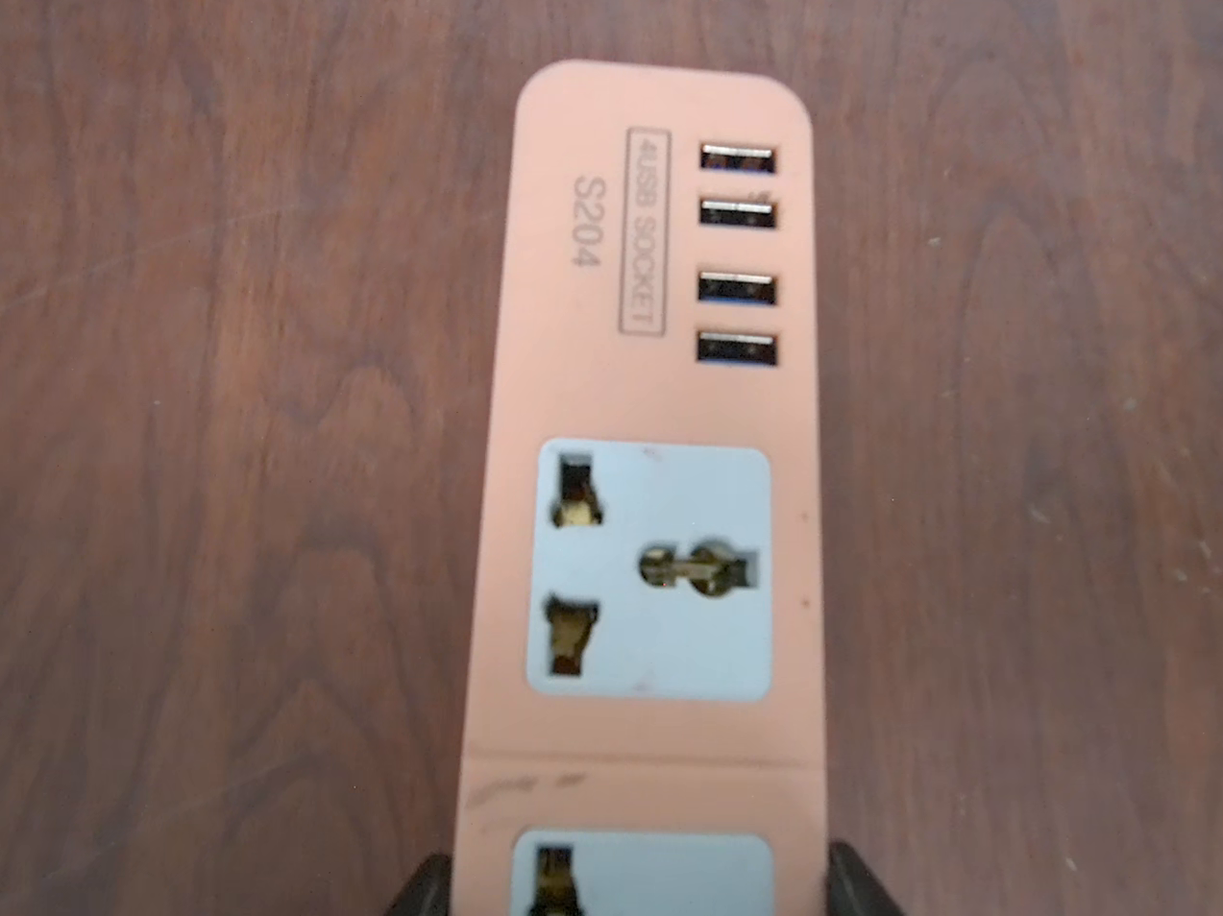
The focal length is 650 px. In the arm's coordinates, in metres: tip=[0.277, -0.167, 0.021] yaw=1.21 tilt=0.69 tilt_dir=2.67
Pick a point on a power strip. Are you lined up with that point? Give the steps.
Power strip: at (639, 907)
Going straight down, the gripper lands at: (644, 863)
Error right in the image: about -0.001 m
Error up in the image: about -0.003 m
Image right, in the arm's axes = (cos(yaw), sin(yaw)) = (cos(1.21), sin(1.21)) = (0.353, 0.936)
Image up, in the arm's axes = (-sin(yaw), cos(yaw)) = (-0.936, 0.353)
Move = error right * image right + error up * image up = -0.001 * (0.353, 0.936) + (-0.003) * (-0.936, 0.353) = (0.002, -0.002) m
Goal = tip + move = (0.277, -0.167) + (0.002, -0.002) = (0.279, -0.169) m
Distance to move = sqrt(0.002^2 + (-0.002)^2) = 0.003 m
Lined up (within 0.02 m)? 0.003 < 0.02, so yes
